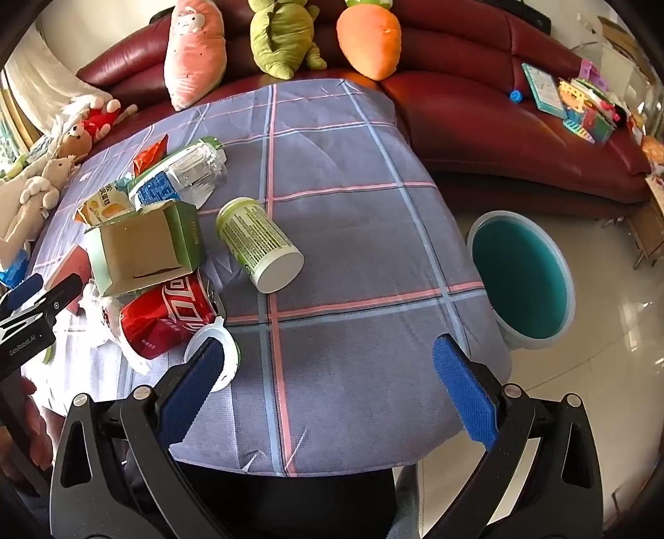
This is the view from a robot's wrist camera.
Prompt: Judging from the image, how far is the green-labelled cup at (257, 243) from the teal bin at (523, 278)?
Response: It's about 48.1 cm.

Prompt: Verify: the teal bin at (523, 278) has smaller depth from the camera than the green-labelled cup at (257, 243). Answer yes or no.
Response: no

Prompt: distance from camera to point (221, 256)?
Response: Depth: 26.1 cm.

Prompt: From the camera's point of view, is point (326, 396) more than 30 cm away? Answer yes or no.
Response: no

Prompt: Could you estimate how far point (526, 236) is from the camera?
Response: Approximately 35.8 cm.

